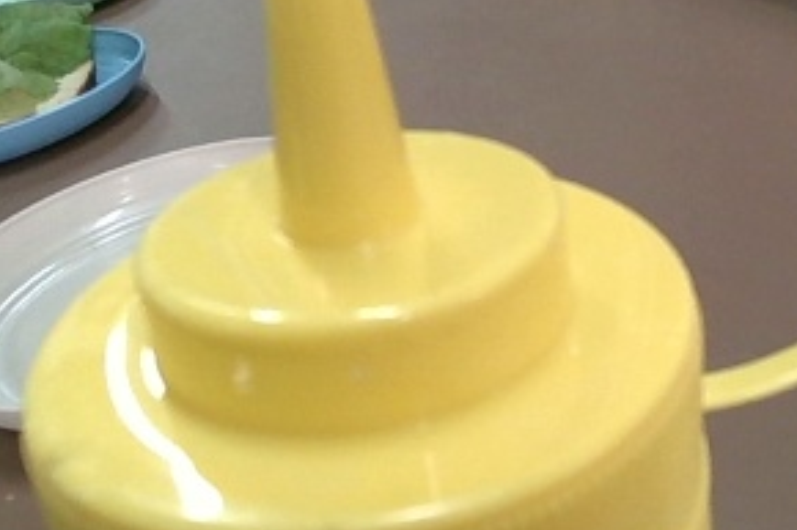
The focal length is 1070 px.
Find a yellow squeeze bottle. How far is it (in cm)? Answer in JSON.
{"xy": [369, 451], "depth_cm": 7.7}
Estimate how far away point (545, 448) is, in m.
0.078
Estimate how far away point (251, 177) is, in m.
0.095
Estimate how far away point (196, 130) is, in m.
0.597
